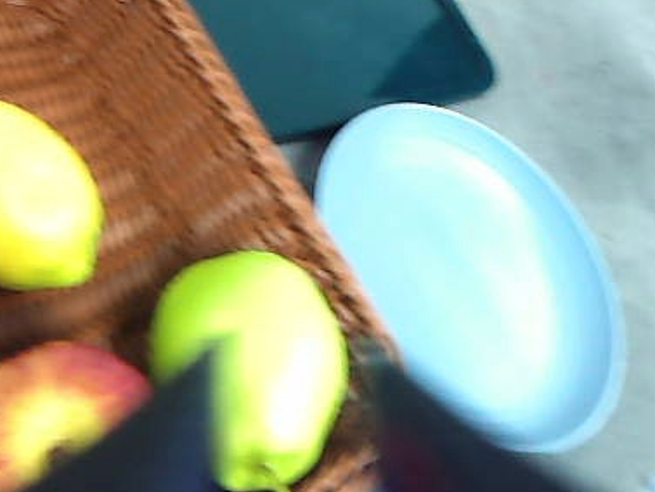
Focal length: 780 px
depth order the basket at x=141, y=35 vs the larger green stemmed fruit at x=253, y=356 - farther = basket
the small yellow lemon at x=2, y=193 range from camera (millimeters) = 260
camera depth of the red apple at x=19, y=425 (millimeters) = 215
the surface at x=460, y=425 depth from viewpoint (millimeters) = 100
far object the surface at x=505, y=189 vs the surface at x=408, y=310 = surface at x=505, y=189
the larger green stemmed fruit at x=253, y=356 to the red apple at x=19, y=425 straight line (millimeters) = 76
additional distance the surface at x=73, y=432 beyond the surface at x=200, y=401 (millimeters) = 114
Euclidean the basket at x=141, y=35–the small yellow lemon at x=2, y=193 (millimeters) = 117
